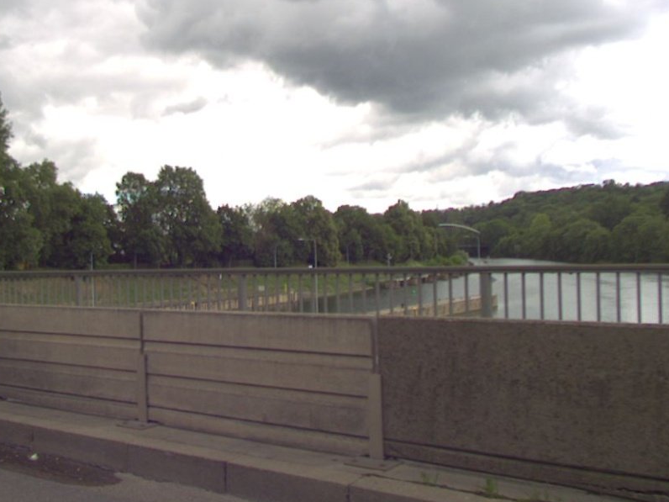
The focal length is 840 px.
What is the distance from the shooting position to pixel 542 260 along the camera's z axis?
6.45 m

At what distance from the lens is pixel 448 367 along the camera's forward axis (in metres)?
4.96

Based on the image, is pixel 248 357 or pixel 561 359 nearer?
pixel 561 359

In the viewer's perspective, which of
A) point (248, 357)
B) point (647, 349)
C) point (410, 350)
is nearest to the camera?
point (647, 349)

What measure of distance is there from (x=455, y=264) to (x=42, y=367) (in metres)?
3.60

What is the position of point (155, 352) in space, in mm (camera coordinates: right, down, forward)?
(-1377, 757, 6290)

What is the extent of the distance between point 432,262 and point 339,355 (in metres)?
1.62

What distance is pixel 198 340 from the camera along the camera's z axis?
6103 mm

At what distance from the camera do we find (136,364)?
6389 mm

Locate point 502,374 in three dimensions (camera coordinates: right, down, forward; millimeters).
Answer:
(907, 665, 4816)

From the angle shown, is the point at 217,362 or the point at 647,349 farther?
the point at 217,362

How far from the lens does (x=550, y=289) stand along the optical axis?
6326mm

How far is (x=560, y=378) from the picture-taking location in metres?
4.60

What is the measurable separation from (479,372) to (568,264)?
5.32ft

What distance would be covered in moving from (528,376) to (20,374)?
465 cm

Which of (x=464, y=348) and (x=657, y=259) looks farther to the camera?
(x=657, y=259)

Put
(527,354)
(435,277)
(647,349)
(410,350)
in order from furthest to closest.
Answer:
(435,277) → (410,350) → (527,354) → (647,349)

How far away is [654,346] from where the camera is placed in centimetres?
438

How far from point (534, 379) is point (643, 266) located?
1635 millimetres

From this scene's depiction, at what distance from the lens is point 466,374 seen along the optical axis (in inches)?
194

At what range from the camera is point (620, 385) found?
4.52 metres

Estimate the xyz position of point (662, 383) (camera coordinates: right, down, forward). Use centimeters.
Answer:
(158, 63, 436)

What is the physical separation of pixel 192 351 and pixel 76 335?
1.37 meters
